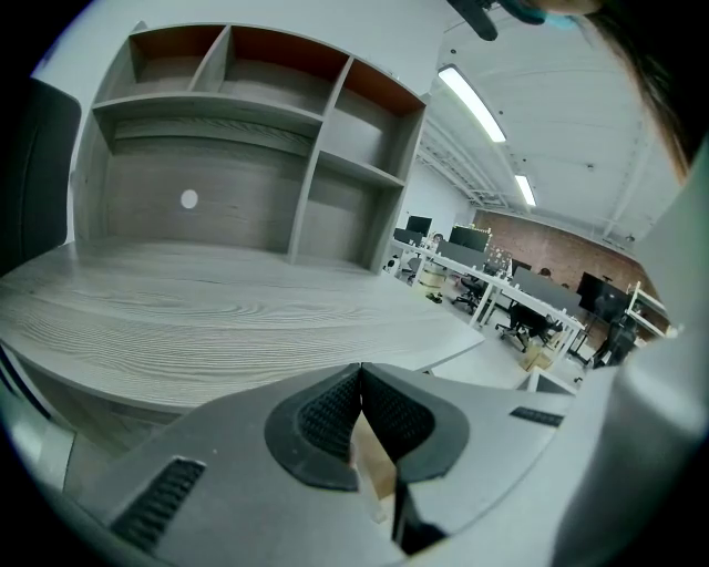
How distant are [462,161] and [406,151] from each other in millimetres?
3452

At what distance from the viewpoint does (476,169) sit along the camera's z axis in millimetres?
2662

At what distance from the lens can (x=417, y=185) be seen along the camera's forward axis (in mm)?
3326

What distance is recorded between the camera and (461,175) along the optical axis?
320.6 centimetres

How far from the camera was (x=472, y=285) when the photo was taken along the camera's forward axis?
2.613 meters

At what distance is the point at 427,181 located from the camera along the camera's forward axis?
3.355 meters

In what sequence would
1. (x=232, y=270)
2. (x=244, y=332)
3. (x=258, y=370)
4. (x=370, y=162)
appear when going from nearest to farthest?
(x=258, y=370), (x=244, y=332), (x=232, y=270), (x=370, y=162)

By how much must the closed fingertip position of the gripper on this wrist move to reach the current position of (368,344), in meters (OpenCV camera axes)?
(0.008, 0.022, 0.081)

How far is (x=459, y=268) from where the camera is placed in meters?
2.110

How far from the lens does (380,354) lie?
0.587 ft

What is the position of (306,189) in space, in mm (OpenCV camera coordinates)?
(-108, -203, 333)

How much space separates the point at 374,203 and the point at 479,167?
381.0 centimetres

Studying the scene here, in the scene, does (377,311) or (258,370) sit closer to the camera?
(258,370)

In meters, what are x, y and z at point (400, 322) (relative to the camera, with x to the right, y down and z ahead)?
(0.073, 0.066, 0.261)

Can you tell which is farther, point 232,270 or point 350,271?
point 350,271

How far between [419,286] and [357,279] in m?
2.708

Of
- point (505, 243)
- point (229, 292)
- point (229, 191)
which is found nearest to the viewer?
point (229, 292)

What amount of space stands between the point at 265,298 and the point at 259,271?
0.353ft

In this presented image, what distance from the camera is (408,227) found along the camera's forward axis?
3187 millimetres

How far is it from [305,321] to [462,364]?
1.621 meters

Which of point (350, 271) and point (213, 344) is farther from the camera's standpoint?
point (350, 271)

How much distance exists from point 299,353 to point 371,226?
491 millimetres

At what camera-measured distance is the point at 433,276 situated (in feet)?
8.779

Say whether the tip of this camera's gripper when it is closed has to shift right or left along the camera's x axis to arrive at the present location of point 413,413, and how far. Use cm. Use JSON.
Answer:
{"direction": "right", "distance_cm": 1.7}

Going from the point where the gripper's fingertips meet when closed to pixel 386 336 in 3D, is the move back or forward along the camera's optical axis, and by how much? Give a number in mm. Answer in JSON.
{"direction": "forward", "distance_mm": 107}

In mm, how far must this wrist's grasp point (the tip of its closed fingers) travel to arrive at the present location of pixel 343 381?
31

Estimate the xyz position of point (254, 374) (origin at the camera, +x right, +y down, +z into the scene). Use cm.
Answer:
(-8.1, 7.5, 11.3)
